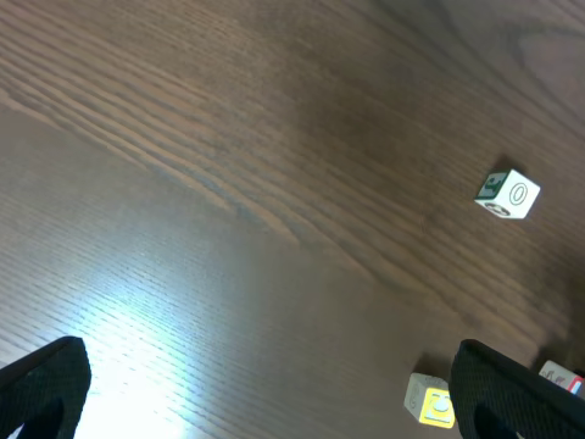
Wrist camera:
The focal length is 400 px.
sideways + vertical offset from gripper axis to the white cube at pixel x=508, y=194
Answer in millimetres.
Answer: 198 millimetres right and 50 millimetres down
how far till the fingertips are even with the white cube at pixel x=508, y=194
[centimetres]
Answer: 22.6 centimetres
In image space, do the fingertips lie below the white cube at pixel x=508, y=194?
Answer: yes
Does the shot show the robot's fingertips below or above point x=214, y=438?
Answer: above
